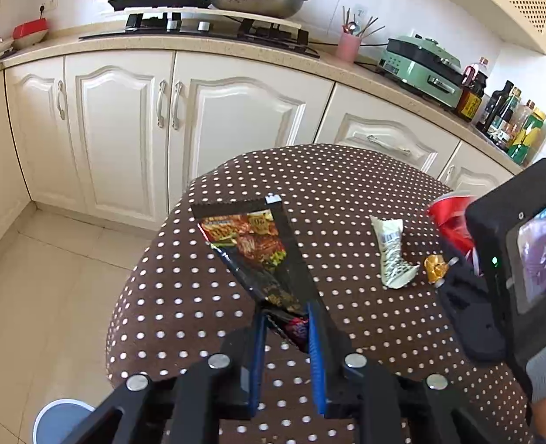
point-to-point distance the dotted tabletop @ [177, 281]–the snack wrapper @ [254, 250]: 6.6 centimeters
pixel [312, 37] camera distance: 90.3 centimeters
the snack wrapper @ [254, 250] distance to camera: 12.8 centimeters
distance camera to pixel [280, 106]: 63.0 centimeters
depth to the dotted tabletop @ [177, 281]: 16.0 centimeters
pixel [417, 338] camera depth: 16.5 centimeters
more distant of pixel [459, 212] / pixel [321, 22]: Pixel [321, 22]
